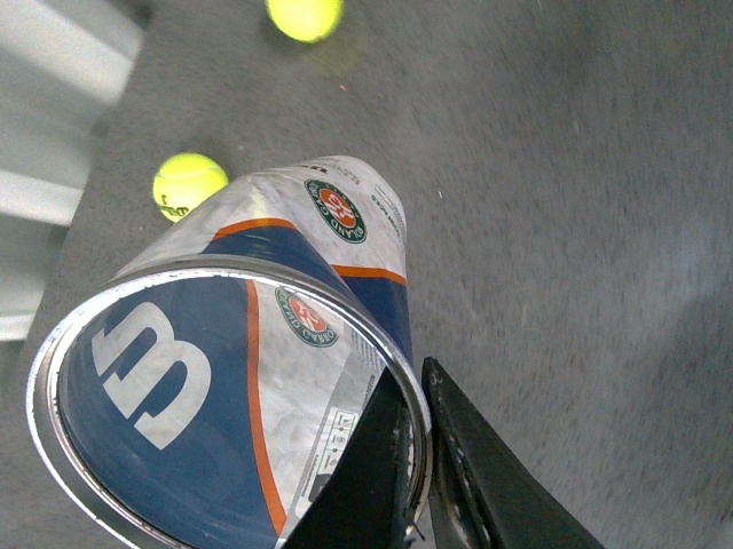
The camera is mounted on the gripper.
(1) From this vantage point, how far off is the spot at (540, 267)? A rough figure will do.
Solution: Around 371 millimeters.
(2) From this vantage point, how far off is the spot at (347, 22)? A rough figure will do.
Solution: Roughly 432 millimeters from the viewpoint.
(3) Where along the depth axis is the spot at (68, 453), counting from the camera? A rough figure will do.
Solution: It's roughly 93 millimeters from the lens.
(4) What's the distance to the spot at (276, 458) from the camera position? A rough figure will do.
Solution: About 124 millimeters.
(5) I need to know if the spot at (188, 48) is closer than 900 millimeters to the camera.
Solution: Yep.
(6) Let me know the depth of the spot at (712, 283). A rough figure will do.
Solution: Its depth is about 340 millimeters.
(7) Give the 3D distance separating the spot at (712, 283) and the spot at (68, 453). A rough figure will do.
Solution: 407 millimeters or so.
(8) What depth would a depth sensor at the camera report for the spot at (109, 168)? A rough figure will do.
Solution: That's 488 millimeters.
